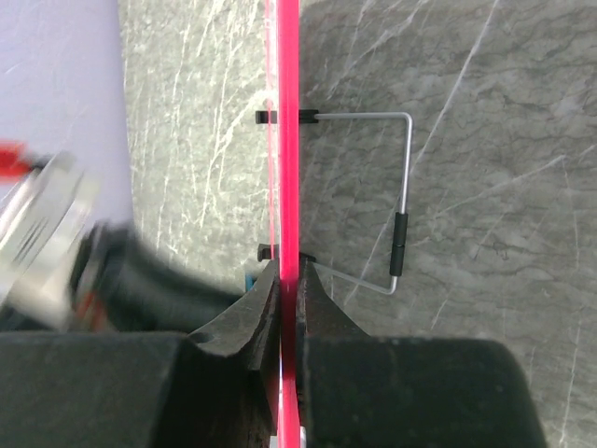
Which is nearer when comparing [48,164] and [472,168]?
[48,164]

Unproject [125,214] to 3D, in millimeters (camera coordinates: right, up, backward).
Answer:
(-405, 18, -817)

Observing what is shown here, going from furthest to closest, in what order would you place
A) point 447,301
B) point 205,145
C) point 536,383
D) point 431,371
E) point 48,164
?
point 205,145
point 447,301
point 536,383
point 48,164
point 431,371

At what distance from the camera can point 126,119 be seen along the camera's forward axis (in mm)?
770

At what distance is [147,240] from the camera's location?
75.6cm

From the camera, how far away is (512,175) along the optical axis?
9.38 inches

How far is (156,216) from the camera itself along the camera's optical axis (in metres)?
0.699

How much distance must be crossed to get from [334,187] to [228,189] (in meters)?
0.193

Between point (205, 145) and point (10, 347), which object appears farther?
point (205, 145)

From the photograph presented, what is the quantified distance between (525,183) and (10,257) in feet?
0.924

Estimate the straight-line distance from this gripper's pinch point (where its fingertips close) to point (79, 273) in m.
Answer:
0.122

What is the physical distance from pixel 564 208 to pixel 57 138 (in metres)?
0.814

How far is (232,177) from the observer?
48.2 cm

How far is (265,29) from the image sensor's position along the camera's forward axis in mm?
394

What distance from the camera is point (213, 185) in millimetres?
523

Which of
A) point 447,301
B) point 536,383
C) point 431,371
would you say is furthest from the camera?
point 447,301

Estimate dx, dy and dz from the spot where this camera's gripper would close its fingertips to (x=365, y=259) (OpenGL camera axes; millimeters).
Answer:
(60, -15, -189)

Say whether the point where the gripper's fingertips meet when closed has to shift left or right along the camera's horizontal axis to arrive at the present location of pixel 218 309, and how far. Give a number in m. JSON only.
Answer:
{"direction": "left", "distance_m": 0.053}

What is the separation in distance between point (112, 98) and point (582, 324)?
0.833 m

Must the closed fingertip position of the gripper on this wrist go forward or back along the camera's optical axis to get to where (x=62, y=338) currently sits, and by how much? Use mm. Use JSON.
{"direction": "back", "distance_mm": 115}

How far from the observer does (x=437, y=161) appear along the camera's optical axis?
27.5 centimetres

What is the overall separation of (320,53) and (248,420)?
0.340 metres

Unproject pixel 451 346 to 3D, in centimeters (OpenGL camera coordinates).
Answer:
(1.3, -1.1, -3.3)

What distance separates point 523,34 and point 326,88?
0.550ft

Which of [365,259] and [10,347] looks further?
[365,259]

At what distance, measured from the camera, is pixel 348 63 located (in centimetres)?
32.1

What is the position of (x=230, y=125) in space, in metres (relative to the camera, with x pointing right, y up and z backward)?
(-0.096, 0.124, -0.468)
